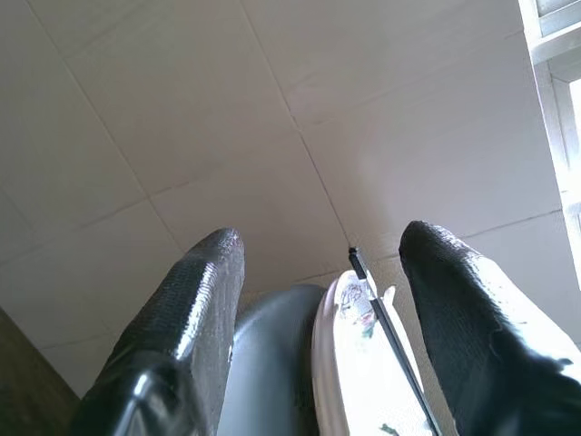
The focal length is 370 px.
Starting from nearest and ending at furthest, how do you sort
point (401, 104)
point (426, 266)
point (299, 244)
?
1. point (426, 266)
2. point (401, 104)
3. point (299, 244)

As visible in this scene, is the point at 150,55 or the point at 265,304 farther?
the point at 150,55

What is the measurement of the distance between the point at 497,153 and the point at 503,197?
56 millimetres

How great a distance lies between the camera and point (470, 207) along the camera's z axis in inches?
17.53

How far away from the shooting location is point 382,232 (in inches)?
19.07

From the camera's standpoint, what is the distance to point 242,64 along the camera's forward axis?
1.412ft

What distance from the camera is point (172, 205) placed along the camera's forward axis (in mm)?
544

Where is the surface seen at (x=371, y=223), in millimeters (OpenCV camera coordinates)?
(106, 13, 483)

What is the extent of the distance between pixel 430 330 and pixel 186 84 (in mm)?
448

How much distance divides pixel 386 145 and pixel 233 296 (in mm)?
383

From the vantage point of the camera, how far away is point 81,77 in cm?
48.6

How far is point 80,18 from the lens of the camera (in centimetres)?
45.1

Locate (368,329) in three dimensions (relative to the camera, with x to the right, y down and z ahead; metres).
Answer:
(0.068, 0.101, 0.323)

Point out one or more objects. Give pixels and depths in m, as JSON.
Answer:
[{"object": "plate", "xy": [363, 372], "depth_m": 0.296}]

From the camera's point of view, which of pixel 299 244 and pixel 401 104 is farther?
pixel 299 244

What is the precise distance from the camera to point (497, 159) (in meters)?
0.41

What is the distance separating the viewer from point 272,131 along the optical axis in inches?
18.06

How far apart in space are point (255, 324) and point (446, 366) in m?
0.17
